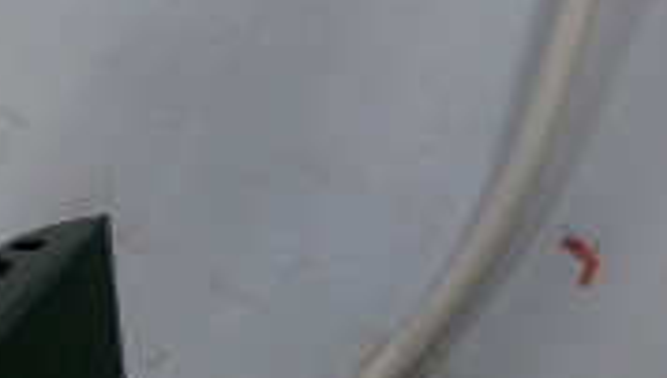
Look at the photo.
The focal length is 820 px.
Question: What's the camera depth reading for pixel (552, 13) in cm? Round it.
Answer: 18 centimetres.

Question: What's the depth of pixel (402, 233) in this frame in cm? Round it.
Answer: 18 centimetres.

Question: What distance is there between pixel (421, 136) and pixel (586, 151) in cm? Round it.
Answer: 4 centimetres.

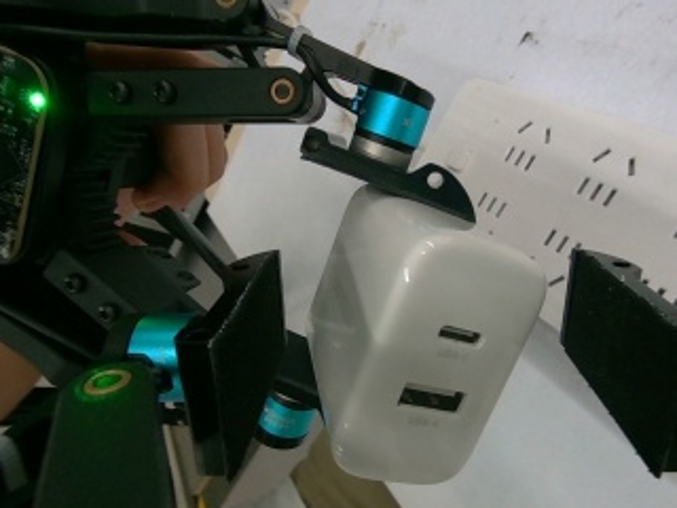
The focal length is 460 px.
Question: What's the camera depth reading for pixel (534, 32) in cm? Round it.
Answer: 26 centimetres.

Question: What's the depth of pixel (297, 159) in this frame in cm? Round it.
Answer: 42 centimetres.

Question: What distance is there between pixel (612, 200) and pixel (534, 32) in cm? Round it.
Answer: 14 centimetres.

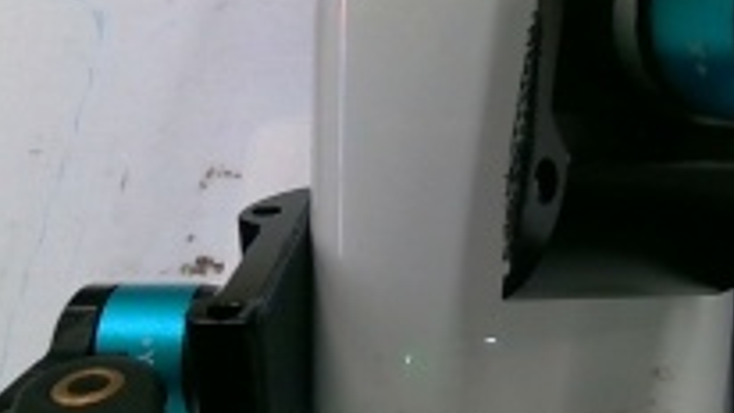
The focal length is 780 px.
Question: What's the camera depth reading for pixel (425, 16) in cm? Round it.
Answer: 8 centimetres.

Question: What's the depth of pixel (450, 364) in this frame in cm? Round it.
Answer: 8 centimetres.

Question: What distance is there between pixel (579, 19) and pixel (158, 62) in cm? Round it.
Answer: 24 centimetres.

